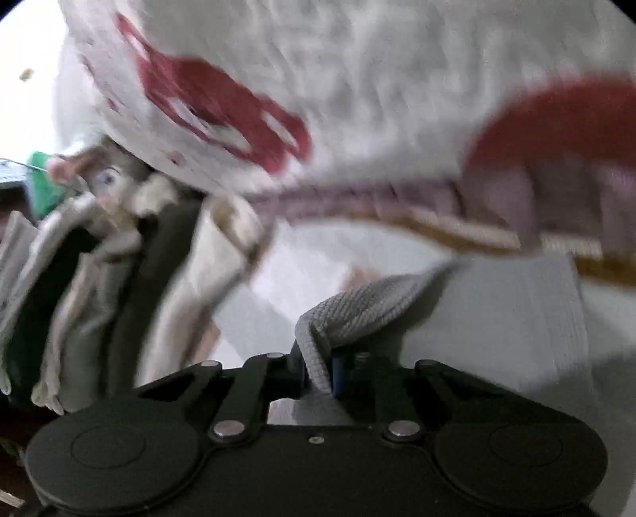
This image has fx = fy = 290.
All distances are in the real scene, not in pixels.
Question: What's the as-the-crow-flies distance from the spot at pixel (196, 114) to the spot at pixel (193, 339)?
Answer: Straight line: 27.2 cm.

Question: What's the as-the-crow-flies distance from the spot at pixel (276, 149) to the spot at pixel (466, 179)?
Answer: Straight line: 18.5 cm.

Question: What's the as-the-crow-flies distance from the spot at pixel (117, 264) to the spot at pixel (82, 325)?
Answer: Straight line: 9.0 cm.

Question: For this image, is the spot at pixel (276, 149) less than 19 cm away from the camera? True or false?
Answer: false

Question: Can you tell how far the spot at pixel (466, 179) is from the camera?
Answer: About 15.7 cm from the camera.

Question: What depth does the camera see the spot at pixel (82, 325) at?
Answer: 27.3 cm, roughly.

